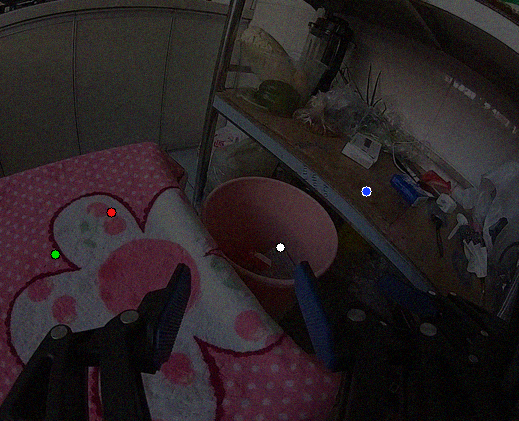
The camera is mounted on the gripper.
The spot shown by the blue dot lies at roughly 41.5 cm from the camera.
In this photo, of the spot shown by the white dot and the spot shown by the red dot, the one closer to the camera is the spot shown by the red dot.
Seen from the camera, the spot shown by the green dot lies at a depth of 21.3 cm.
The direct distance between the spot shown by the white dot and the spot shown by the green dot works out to 42.8 cm.
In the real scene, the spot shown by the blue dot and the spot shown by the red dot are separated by 39.9 cm, point to point.
